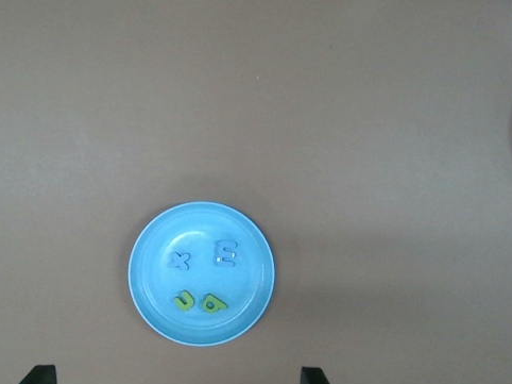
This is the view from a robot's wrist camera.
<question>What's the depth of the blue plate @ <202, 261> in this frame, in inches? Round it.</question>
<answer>23</answer>
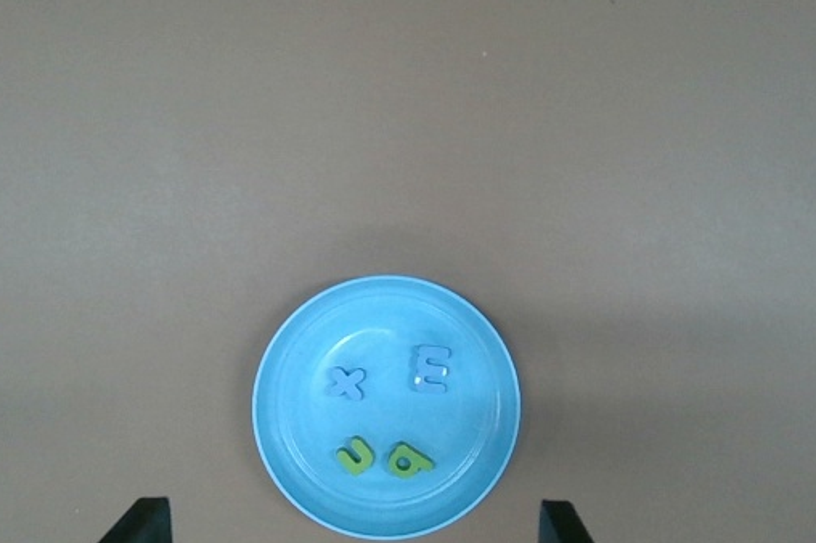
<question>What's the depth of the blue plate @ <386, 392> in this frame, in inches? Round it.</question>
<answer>19</answer>
